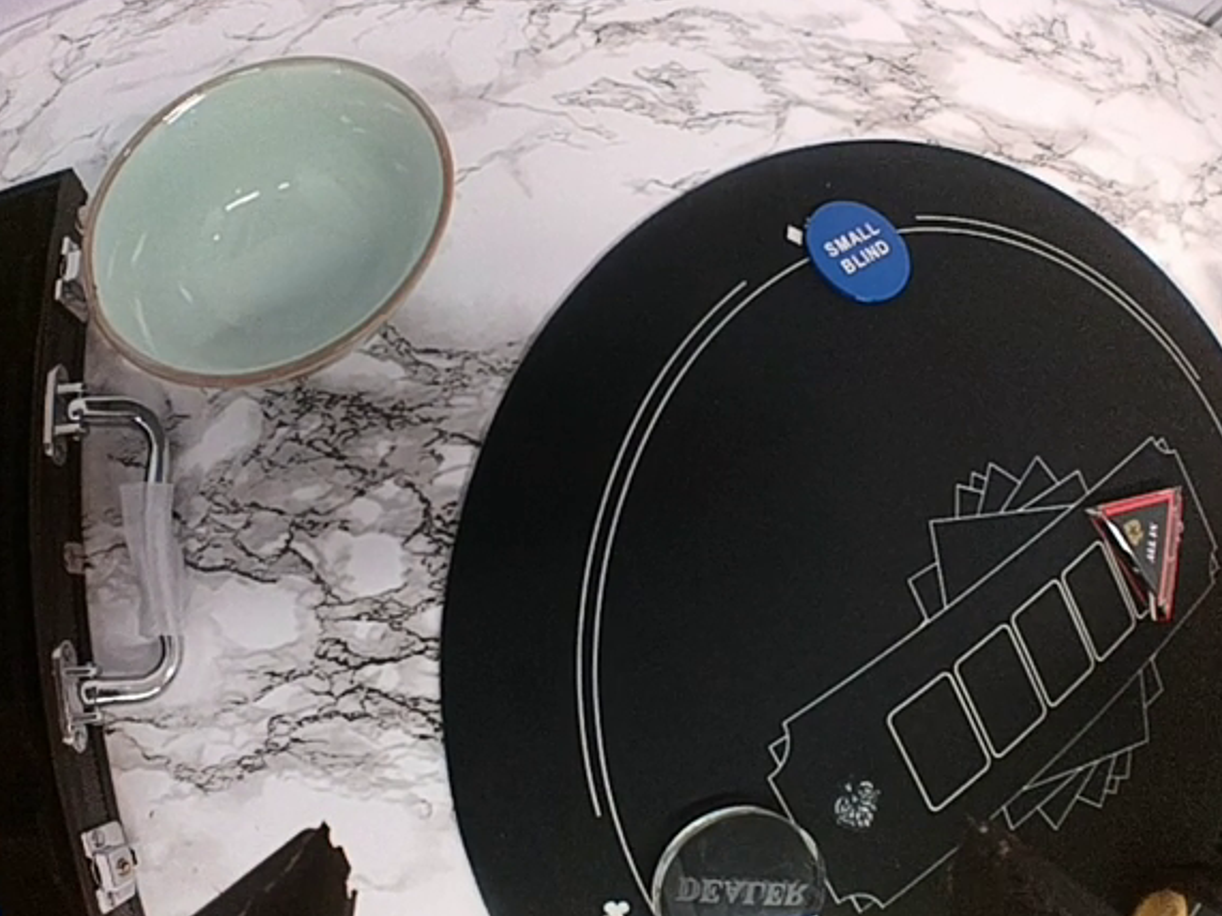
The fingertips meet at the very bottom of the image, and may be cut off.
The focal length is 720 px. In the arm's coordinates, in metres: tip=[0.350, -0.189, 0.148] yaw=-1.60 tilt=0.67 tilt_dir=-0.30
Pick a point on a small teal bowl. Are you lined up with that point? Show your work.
Small teal bowl: at (268, 219)
Where the gripper would land if lowered straight down: (561, 752)
Offset right in the picture ≈ -0.107 m
Offset up in the picture ≈ 0.174 m
Picture right, in the arm's axes = (cos(yaw), sin(yaw)) = (cos(-1.60), sin(-1.60)) = (-0.029, -1.000)
Picture up, in the arm's axes = (-sin(yaw), cos(yaw)) = (1.000, -0.029)
Move = offset right · picture right + offset up · picture up = -0.107 · (-0.029, -1.000) + 0.174 · (1.000, -0.029) = (0.177, 0.102) m
Goal = tip + move = (0.350, -0.189) + (0.177, 0.102) = (0.527, -0.087) m
Distance to move = √(0.177² + 0.102²) = 0.204 m
Lined up (within 0.02 m)? 0.204 ≥ 0.02, so no
